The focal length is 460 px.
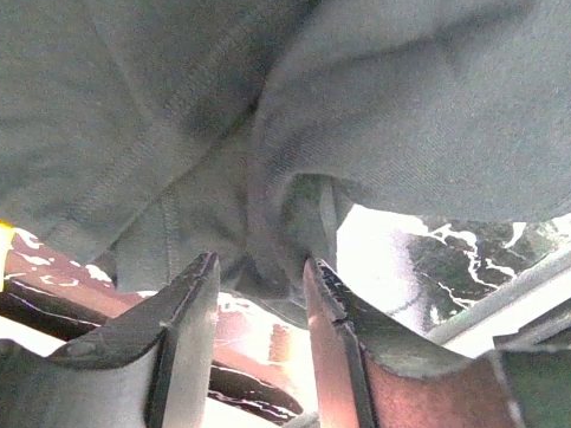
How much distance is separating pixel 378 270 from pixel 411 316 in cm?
4.5

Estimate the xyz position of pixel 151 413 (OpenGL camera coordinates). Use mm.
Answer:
(-19, -28, -65)

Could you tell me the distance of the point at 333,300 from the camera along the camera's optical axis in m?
0.105

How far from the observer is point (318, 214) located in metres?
0.163

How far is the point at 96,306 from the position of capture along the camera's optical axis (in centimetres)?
28.5

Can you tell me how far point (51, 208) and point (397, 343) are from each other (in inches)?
6.56

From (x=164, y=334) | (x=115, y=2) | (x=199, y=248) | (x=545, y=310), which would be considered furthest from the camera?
(x=545, y=310)

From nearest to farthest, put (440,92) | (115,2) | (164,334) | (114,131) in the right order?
(164,334) → (440,92) → (115,2) → (114,131)

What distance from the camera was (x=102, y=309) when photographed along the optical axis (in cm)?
28.7

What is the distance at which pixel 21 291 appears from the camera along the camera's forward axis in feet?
0.923

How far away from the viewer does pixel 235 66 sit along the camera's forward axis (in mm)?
165

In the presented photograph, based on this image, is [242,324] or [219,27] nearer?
[219,27]

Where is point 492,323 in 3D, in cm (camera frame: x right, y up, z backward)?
(11.8, -6.2, -26.7)

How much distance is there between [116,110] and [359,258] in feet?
0.433

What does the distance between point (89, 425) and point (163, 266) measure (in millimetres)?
163

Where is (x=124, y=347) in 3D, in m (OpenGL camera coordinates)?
(-0.026, -0.022, -0.075)

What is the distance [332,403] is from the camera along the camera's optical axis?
3.83 inches

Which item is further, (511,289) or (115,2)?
(511,289)

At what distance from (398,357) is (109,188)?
15.4 cm

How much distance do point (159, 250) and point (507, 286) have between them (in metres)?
0.174

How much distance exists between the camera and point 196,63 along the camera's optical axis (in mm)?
166

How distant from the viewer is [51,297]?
28.2cm

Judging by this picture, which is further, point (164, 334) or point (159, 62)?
point (159, 62)
